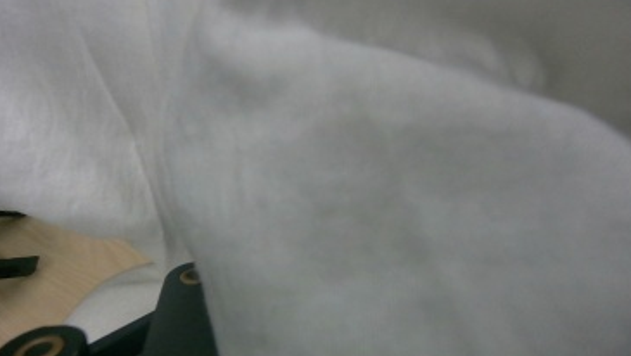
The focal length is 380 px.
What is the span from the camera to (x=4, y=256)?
0.401 metres

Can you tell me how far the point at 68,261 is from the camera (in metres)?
0.395

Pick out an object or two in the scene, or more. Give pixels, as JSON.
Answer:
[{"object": "white fabric", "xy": [420, 196]}]

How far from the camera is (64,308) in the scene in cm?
36.7

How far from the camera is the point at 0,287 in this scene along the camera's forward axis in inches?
14.98

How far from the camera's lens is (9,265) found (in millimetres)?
365
